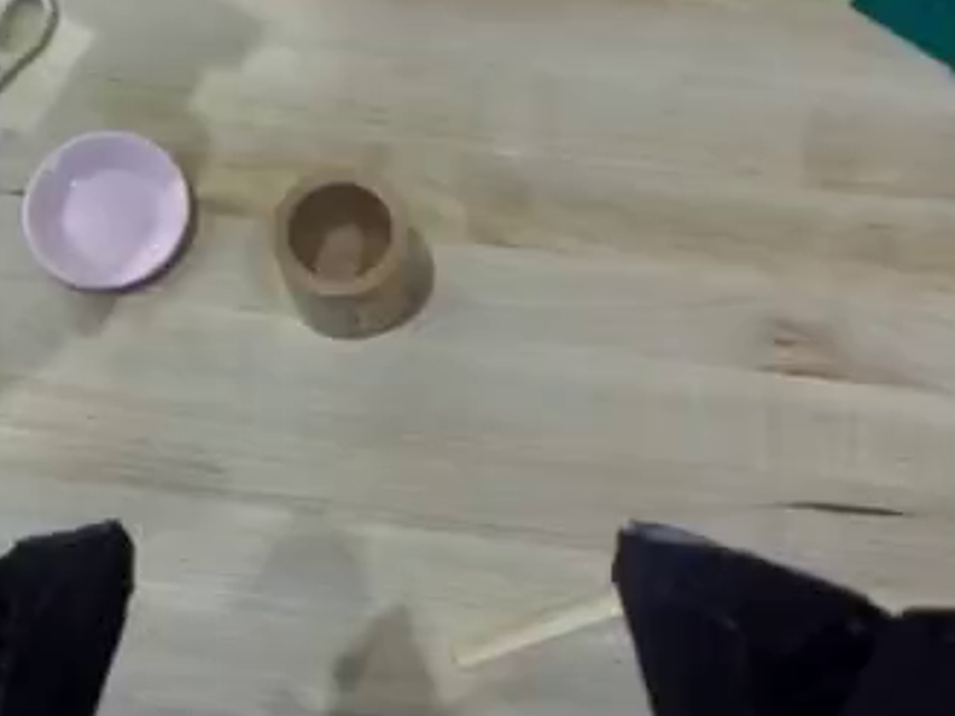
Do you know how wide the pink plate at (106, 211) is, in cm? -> 7.7
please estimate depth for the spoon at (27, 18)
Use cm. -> 53.4
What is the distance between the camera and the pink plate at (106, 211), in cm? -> 50.7
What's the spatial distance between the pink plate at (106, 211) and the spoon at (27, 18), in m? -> 0.116
